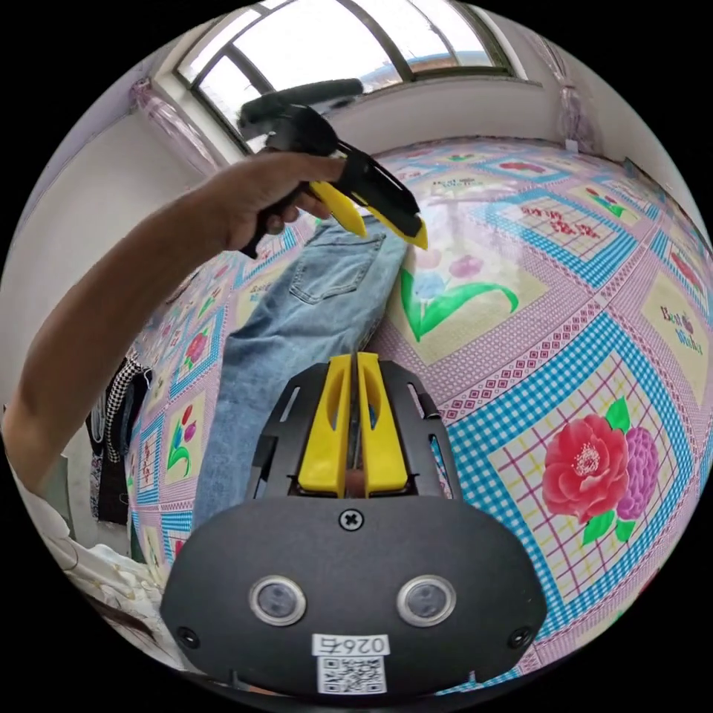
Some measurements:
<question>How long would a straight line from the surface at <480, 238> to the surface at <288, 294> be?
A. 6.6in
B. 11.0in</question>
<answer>B</answer>
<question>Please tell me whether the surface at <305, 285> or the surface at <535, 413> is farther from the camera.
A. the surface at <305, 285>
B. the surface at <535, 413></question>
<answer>A</answer>
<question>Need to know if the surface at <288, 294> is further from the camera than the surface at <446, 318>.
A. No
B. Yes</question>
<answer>B</answer>
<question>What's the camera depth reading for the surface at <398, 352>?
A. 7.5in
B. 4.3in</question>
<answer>A</answer>
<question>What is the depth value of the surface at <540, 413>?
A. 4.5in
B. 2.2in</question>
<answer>A</answer>
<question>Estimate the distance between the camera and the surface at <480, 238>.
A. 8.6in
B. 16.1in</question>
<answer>A</answer>
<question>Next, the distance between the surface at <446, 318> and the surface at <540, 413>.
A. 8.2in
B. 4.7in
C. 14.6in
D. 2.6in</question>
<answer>B</answer>
